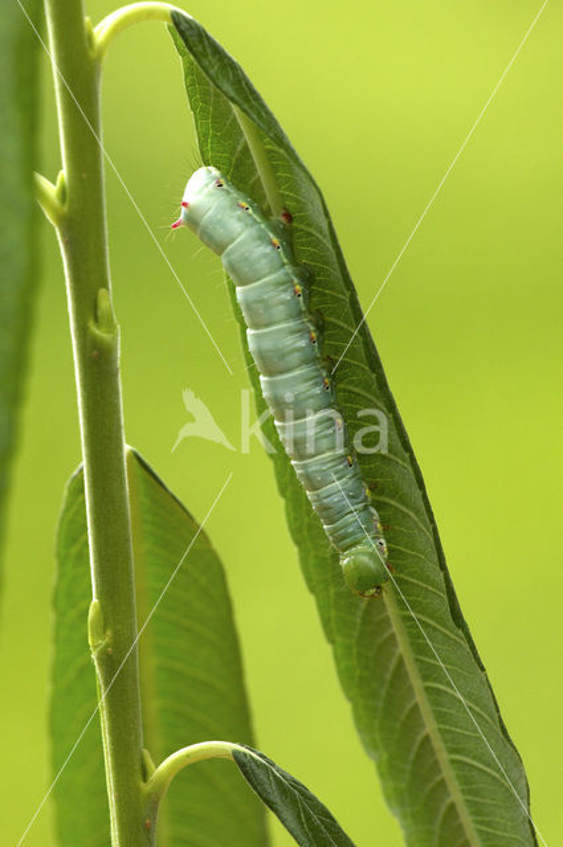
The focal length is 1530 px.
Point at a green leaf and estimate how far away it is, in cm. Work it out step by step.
Position in the image: (167, 676)
Edge pixels: (130, 451), (170, 843)
Span in the image = √((170 − 130)² + (843 − 451)²) = 394 px
Physical span ≈ 3.8 cm
Depth = focal length × physical span / span in the image = 1530 × 3.8 / 394 = 14.8 cm
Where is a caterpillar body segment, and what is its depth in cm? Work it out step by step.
Position in the image: (290, 369)
Edge pixels: (211, 167), (378, 592)
Span in the image = √((378 − 211)² + (592 − 167)²) = 457 px
Physical span ≈ 4.5 cm
Depth = focal length × physical span / span in the image = 1530 × 4.5 / 457 = 15.1 cm
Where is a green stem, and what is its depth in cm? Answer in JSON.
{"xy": [179, 765], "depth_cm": 12.3}
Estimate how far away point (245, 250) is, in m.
0.148
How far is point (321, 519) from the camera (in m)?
0.155
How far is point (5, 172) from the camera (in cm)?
8.8
